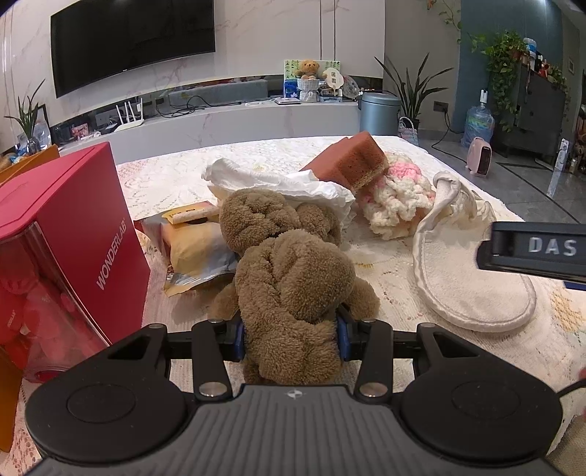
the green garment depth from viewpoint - Green garment not visible.
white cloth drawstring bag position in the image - (473, 278)
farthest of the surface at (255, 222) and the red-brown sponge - The red-brown sponge.
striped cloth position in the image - Striped cloth not found.
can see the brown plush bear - Yes.
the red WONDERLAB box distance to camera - 9.5cm.
